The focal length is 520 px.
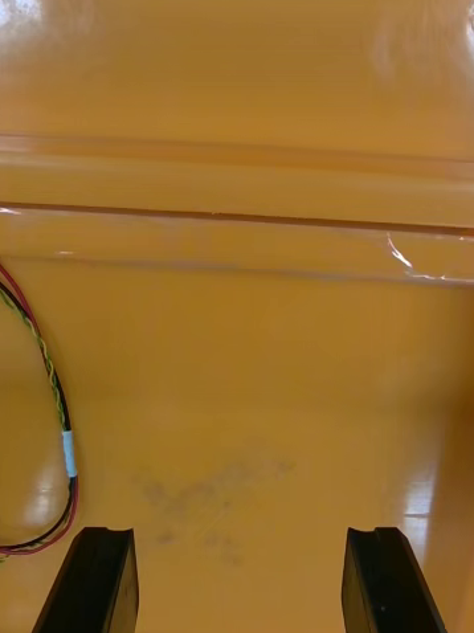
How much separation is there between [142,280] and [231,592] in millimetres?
177

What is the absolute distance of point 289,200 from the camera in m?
0.16

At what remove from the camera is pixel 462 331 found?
0.24 metres

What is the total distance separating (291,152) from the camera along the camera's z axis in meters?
0.21

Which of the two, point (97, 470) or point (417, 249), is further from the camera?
point (97, 470)

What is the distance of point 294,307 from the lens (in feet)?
0.77

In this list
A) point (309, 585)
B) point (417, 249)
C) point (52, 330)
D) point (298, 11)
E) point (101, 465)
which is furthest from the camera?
point (309, 585)

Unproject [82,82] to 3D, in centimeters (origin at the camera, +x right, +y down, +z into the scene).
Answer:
(-6.2, -9.4, 20.6)

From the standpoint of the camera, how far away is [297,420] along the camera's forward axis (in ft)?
0.83

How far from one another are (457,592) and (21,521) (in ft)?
0.77

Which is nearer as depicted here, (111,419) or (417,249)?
(417,249)

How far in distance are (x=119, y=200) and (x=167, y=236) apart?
0.02 metres

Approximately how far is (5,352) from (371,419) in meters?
0.17

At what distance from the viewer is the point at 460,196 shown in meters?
0.16

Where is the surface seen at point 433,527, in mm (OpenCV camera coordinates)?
(101, 109, 272)

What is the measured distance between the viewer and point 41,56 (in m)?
0.20

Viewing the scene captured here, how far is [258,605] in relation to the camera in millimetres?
289

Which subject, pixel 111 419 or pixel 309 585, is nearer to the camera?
pixel 111 419

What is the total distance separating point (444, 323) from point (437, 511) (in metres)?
0.10

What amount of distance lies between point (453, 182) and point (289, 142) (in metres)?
0.08

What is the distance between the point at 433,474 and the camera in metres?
0.26

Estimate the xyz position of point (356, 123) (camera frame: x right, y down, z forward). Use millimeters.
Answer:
(49, -79, 210)

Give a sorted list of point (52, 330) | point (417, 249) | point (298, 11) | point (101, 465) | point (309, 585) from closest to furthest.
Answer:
point (417, 249) → point (298, 11) → point (52, 330) → point (101, 465) → point (309, 585)
